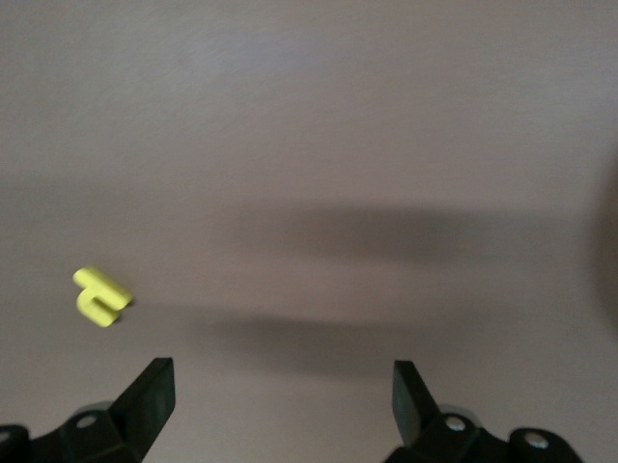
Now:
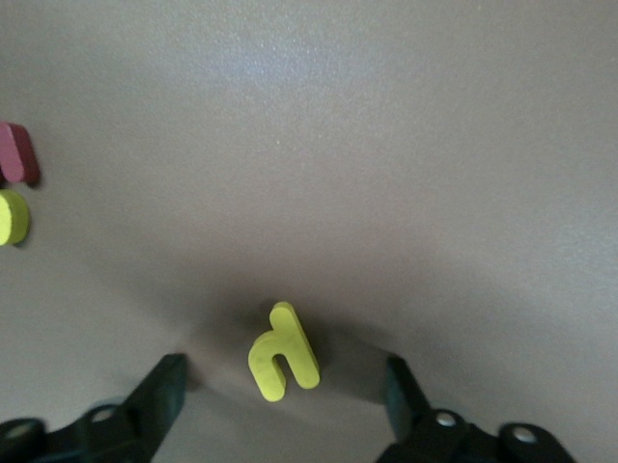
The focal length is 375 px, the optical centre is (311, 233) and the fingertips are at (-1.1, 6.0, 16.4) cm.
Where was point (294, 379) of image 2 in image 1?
[110, 305]
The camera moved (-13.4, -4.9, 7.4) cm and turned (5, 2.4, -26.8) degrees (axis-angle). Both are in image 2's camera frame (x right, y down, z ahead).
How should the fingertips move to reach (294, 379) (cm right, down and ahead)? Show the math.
Match in image 1: (110, 305)
Lens distortion: small
With the camera's turn undone = (110, 305) rotated by (-5, -2.4, 26.8) degrees = (69, 234)
Disparity in x = 69 - 294 = -225 px
Pixels from centre = 69 - 311 = -242 px
Depth = (focal length · move right - pixels from centre · move ahead) / disparity = (375 · (-13.4) - (-242) · 7.4) / (-225) = (-5025 - (-1790.8)) / (-225) = -3234.2 / (-225) = 14.4 cm
Right of the camera = (x - centre x) · depth / focal length = (294 - 311) · 14.4 / 375 = -0.7 cm
Down from the camera = (y - centre y) · depth / focal length = (379 - 233) · 14.4 / 375 = 5.6 cm
Offset = (right, down, depth) - fingertips = (-0.7, 5.6, 14.4) - (-1.1, 6.0, 16.4) = (0.4, -0.4, -2.0) cm
Would the fingertips close on that exact spot? yes
